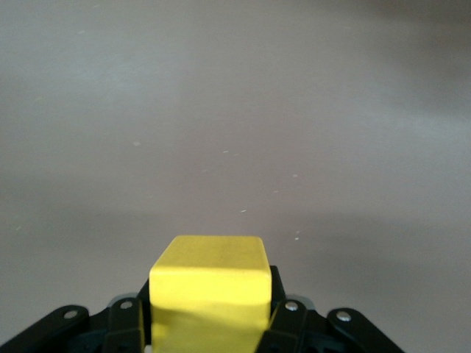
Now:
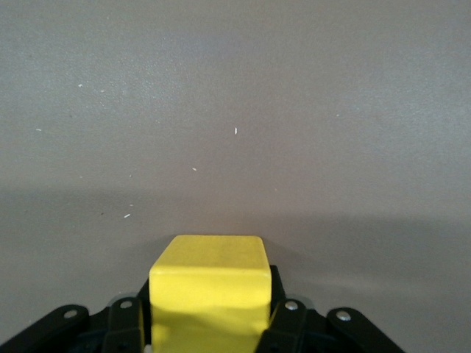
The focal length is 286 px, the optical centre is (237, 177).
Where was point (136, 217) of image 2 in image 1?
[246, 211]
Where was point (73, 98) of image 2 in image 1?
[220, 157]
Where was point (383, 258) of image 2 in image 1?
[355, 232]
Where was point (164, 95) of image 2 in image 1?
[263, 158]
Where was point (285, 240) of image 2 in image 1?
[313, 223]
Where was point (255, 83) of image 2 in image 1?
[304, 154]
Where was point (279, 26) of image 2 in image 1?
[316, 130]
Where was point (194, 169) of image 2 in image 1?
[274, 191]
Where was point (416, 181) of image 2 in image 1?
[371, 199]
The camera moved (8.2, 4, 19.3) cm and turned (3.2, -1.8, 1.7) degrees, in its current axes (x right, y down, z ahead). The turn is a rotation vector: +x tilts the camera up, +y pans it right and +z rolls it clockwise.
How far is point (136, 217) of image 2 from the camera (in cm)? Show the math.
Match in image 1: (246, 211)
Lens distortion: small
Corrected for the turn = (246, 211) rotated by (-3.2, 1.8, -1.7) degrees = (256, 227)
Disparity in x = 256 − 136 = 120 px
Pixels from centre = 256 − 237 = 19 px
Depth = (focal length × move right − pixels from centre × move ahead) ÷ disparity = (286 × 8.2 − 19 × 19.3) ÷ 120 = (2345.2 − 366.7) ÷ 120 = 1978.5 ÷ 120 = 16.5 cm
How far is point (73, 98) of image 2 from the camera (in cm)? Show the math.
Match in image 1: (220, 157)
Lens distortion: small
Corrected for the turn = (220, 157) rotated by (-3.2, 1.8, -1.7) degrees = (229, 173)
Disparity in x = 229 − 73 = 156 px
Pixels from centre = 229 − 237 = -8 px
Depth = (focal length × move right − pixels from centre × move ahead) ÷ disparity = (286 × 8.2 − (-8) × 19.3) ÷ 156 = (2345.2 − (-154.4)) ÷ 156 = 2499.6 ÷ 156 = 16.0 cm
